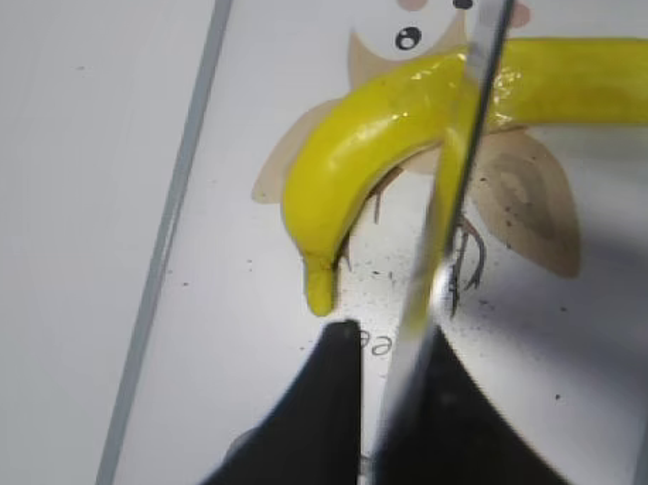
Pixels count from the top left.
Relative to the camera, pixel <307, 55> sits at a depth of 29.4 centimetres.
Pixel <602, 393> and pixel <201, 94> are 20.7 centimetres apart.
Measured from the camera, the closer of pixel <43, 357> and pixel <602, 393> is pixel <602, 393>.
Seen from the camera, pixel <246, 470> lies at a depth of 7.7 centimetres.
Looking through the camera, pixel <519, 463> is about 7.8 centimetres away.
